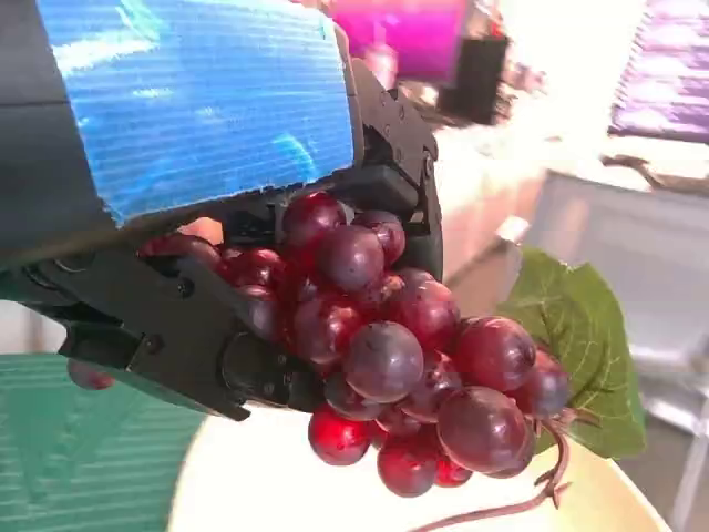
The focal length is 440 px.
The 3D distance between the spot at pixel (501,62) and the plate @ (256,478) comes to 77 inches.
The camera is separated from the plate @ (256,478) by 10 inches.
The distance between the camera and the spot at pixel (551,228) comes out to 38 inches.
